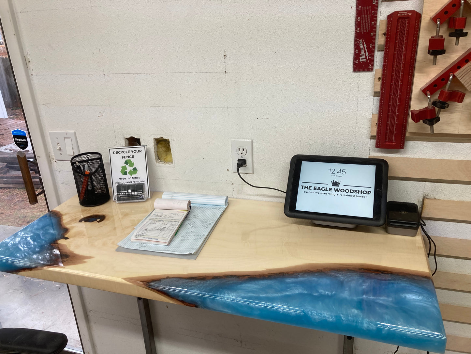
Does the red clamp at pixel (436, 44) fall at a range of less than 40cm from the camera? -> no
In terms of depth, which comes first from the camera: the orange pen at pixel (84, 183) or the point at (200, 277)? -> the point at (200, 277)
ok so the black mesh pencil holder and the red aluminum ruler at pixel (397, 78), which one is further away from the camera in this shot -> the black mesh pencil holder
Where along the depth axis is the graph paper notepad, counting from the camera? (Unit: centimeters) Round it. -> about 115cm
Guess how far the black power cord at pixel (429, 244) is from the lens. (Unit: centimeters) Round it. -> about 115cm
